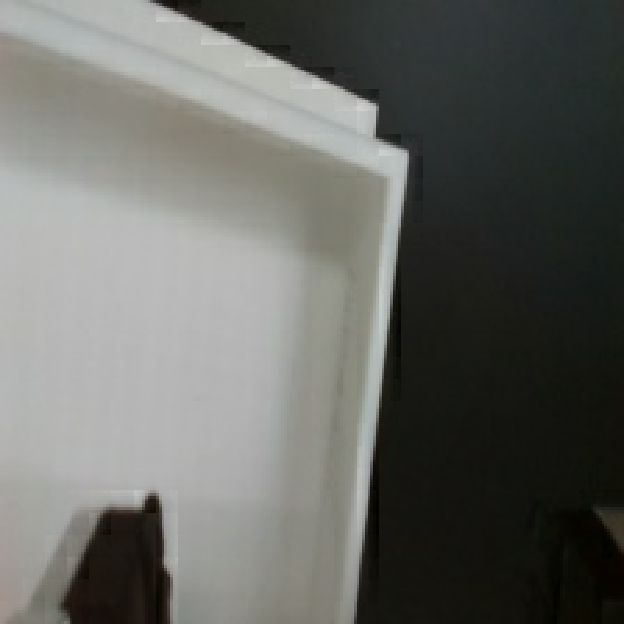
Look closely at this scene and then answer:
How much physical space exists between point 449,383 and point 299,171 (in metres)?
0.158

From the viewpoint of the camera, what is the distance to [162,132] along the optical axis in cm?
11.4

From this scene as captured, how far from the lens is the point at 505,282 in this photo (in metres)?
0.254

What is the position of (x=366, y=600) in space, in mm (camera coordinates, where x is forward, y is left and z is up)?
(249, -28, -93)

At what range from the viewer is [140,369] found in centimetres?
11.8

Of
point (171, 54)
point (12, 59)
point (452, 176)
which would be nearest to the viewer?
point (12, 59)

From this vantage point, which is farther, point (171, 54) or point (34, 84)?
point (171, 54)

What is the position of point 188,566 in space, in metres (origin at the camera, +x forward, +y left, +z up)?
(0.124, 0.036, -0.041)

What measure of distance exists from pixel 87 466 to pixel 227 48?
4.20 inches

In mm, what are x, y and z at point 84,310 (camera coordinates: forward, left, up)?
(114, 60, -1)

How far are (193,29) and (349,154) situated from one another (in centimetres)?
10.2

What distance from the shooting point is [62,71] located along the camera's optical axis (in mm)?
107

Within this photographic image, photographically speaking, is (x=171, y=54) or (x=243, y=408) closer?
(x=243, y=408)

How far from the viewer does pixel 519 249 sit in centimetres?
25.4

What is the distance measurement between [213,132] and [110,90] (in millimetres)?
25

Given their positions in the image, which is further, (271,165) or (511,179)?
(511,179)

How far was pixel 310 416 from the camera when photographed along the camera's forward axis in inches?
5.11

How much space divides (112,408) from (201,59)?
0.093 m

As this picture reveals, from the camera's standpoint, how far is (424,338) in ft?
0.801

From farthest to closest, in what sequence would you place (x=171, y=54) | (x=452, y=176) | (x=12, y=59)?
(x=452, y=176)
(x=171, y=54)
(x=12, y=59)

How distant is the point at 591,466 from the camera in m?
0.279

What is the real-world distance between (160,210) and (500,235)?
19.8 cm

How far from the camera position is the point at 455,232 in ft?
0.799
